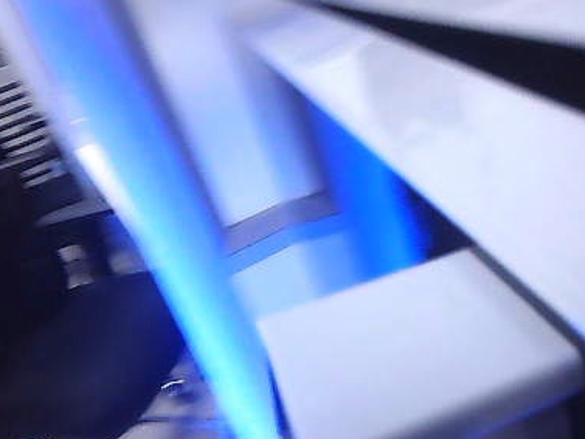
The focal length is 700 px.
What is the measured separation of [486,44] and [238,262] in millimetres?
412

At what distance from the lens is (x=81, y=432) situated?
142.1cm

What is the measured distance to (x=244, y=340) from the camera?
623 mm

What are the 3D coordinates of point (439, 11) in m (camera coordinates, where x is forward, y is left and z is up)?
(0.226, -0.047, 0.067)

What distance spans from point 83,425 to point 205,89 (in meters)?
1.05

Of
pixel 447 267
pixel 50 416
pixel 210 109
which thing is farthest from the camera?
pixel 50 416

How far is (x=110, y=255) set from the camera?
1849mm

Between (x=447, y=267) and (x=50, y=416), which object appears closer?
(x=447, y=267)

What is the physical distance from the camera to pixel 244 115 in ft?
1.91

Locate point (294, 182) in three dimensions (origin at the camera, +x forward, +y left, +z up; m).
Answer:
(0.613, -0.002, 0.032)

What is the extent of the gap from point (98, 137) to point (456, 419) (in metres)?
0.50

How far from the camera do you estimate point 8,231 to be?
5.825 ft

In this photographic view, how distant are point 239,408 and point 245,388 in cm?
2.5

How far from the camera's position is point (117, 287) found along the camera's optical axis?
1728 mm

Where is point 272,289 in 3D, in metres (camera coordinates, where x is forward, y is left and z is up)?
(0.620, 0.018, -0.061)

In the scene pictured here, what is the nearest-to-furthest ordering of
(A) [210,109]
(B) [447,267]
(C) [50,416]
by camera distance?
(B) [447,267] → (A) [210,109] → (C) [50,416]

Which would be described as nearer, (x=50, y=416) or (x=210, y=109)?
(x=210, y=109)

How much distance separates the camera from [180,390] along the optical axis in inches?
78.58

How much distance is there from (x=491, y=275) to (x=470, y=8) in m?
0.14

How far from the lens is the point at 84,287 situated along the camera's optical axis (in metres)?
1.78

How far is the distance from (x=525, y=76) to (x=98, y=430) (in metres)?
1.38

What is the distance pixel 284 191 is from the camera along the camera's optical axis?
61.2cm
